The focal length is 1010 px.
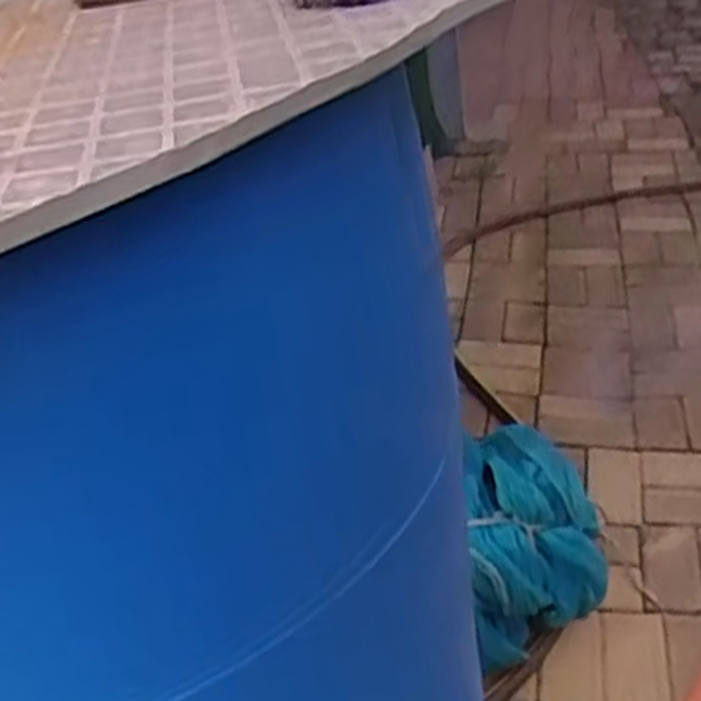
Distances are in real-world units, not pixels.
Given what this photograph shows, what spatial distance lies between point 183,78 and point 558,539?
1.202 meters

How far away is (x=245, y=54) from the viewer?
0.485m

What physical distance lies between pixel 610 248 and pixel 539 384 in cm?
58.3

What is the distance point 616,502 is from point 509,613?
0.400 metres

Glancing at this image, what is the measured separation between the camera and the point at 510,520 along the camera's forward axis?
150.4 cm

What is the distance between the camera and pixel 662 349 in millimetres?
2149

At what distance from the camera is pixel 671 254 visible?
2.458m

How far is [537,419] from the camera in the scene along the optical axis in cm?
198.5

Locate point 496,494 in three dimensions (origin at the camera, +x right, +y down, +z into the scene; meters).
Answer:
(0.221, 0.218, 1.523)

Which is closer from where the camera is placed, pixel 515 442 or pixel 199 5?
pixel 199 5

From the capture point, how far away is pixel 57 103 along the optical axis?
447mm

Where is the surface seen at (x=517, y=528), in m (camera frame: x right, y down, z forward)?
(0.247, 0.263, 1.493)

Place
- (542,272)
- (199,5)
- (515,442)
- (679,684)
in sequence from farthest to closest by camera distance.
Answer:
(542,272)
(515,442)
(679,684)
(199,5)

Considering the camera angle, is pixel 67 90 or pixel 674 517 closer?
pixel 67 90

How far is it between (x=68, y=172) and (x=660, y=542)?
4.931ft

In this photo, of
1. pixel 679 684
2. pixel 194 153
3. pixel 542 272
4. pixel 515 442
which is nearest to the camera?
pixel 194 153

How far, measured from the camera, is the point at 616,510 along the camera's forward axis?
173.6 centimetres

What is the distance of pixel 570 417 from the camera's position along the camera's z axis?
1966 mm

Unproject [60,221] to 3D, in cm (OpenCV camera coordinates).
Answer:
(-10.1, -4.5, 35.2)

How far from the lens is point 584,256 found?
2490mm

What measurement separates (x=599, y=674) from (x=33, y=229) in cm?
133.4

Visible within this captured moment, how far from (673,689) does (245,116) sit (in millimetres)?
1300

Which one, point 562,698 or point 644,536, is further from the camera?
point 644,536
